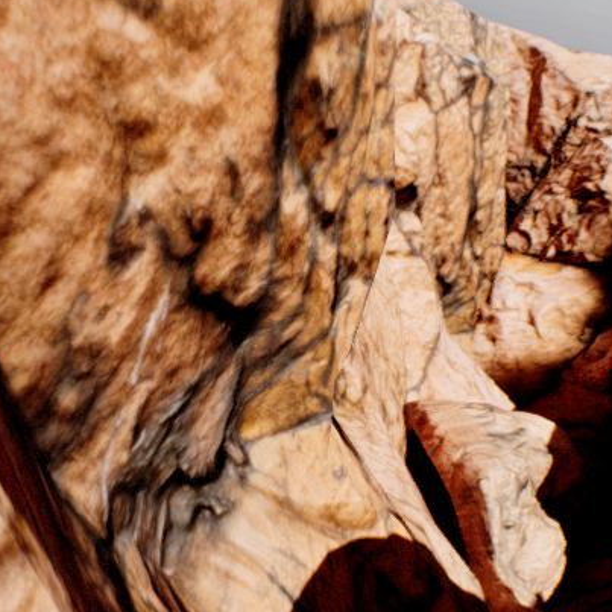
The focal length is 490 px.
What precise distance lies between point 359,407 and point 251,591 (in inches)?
317

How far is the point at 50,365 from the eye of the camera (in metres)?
4.87

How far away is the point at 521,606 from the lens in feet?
43.0

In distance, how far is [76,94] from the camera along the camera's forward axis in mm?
4219

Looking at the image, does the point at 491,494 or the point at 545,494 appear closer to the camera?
the point at 491,494

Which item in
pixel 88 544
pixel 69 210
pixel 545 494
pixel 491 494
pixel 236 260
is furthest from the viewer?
pixel 545 494

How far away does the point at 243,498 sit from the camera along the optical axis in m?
9.93

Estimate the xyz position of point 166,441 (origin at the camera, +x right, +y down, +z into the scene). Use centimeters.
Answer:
(-233, 224, 777)

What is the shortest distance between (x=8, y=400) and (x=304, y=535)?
786 centimetres

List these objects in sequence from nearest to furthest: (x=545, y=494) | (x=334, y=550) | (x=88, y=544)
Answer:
1. (x=88, y=544)
2. (x=334, y=550)
3. (x=545, y=494)

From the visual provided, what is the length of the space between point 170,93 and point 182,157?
2.36 feet

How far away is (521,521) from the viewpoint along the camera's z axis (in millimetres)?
17643

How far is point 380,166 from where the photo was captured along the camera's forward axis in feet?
34.9

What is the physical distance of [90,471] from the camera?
612cm

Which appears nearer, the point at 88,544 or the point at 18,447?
the point at 18,447

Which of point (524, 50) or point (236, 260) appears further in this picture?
point (524, 50)

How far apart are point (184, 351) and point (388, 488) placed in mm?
9613

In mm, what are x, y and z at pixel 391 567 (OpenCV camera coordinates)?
(1894, 6010, 11251)

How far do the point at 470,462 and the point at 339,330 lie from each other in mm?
9132

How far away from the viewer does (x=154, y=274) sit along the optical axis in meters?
5.99

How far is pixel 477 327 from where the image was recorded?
3732cm

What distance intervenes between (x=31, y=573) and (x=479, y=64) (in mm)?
32609

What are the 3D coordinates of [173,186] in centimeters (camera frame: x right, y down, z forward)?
(-161, -144, 575)
